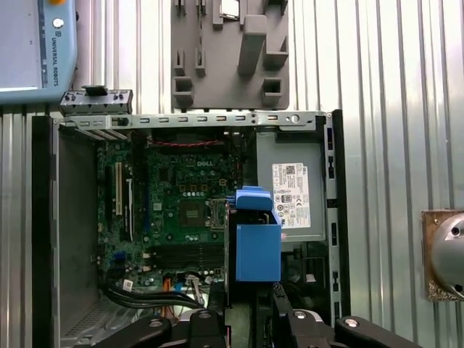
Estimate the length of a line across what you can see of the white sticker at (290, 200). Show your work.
True span ≈ 7.7 cm
Edges: (289, 163), (292, 227)
Apparent span = √((292 − 289)² + (227 − 163)²) = 64 px
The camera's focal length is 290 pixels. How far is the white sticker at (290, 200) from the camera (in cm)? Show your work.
Distance from the camera = focal length × true span ÷ apparent span = 290 × 7.7 ÷ 64 = 34.9 cm
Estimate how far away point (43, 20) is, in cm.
47.1
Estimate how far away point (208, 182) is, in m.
0.480
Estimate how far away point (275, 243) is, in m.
0.124
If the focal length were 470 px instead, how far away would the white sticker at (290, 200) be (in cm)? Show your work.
Distance from the camera = focal length × true span ÷ apparent span = 470 × 7.7 ÷ 64 = 56.5 cm
